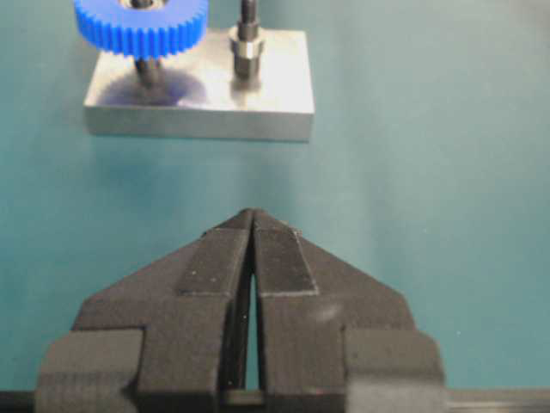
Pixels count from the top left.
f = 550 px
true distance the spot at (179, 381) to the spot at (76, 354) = 1.5 centimeters
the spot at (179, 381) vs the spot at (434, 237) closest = The spot at (179, 381)
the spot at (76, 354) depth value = 7.4 centimeters
